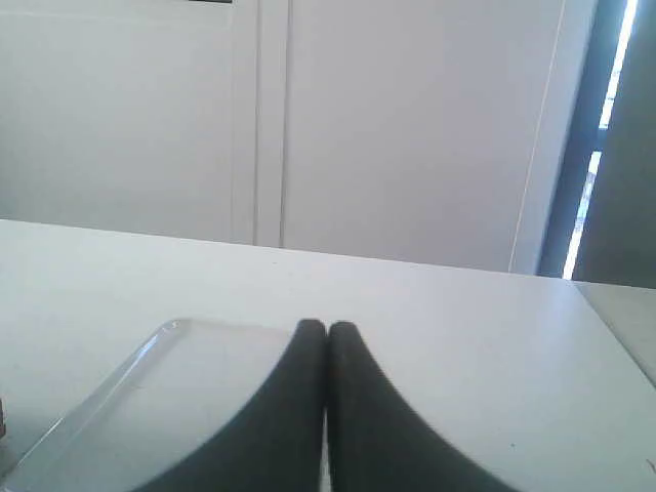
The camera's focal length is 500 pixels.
Is there a white tray in this image? Yes or no?
Answer:
yes
Given 55 cm, is the spot at (615, 111) nearer the camera than that? Yes or no?
Answer:
no
From the spot at (58, 172), how far is the spot at (310, 46)? Tell me briefly.
Answer:
It's about 60.8 cm.
